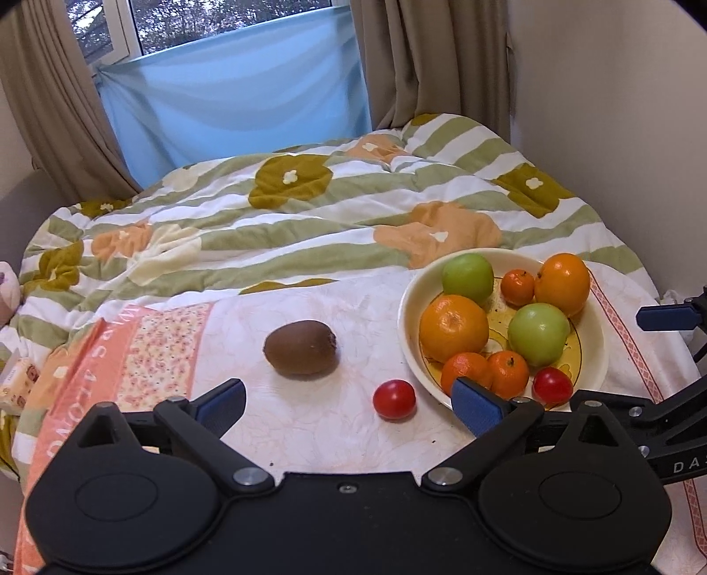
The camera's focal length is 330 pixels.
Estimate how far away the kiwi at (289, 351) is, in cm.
29.8
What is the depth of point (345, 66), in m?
1.135
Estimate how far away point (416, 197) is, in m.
0.775
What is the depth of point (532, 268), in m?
0.310
